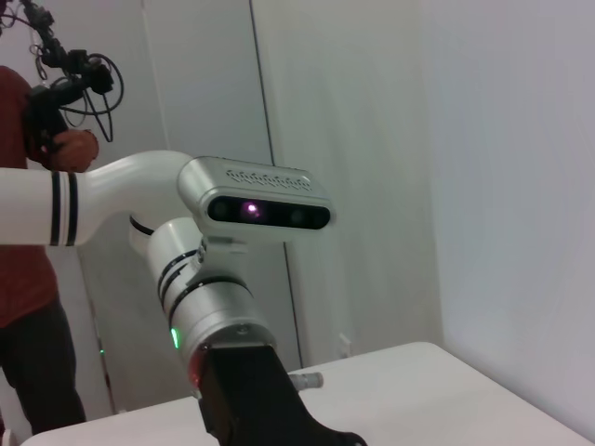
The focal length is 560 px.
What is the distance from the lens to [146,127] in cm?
171.3

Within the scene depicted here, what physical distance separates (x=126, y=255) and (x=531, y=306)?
1.44 meters

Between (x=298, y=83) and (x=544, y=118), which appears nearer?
(x=544, y=118)

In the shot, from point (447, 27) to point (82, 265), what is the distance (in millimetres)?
1487

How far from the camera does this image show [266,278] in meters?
1.83

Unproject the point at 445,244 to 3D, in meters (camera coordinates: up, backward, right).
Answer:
(-0.029, -0.799, 0.201)

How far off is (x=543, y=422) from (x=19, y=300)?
42.36 inches

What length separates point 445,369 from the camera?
0.79 metres

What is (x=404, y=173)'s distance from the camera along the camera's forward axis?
114.9 cm

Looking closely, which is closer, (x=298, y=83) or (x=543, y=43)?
(x=543, y=43)

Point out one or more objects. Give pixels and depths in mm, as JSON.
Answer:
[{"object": "person", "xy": [28, 269], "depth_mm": 1253}]

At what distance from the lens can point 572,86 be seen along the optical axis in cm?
55.1

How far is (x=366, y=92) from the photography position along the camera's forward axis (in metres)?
1.24

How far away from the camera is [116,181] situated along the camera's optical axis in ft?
1.54

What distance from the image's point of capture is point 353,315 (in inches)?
58.70

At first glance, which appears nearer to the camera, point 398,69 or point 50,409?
point 398,69

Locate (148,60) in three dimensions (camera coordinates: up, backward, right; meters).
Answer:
(0.489, -1.690, -0.463)

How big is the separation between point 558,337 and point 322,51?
971 millimetres
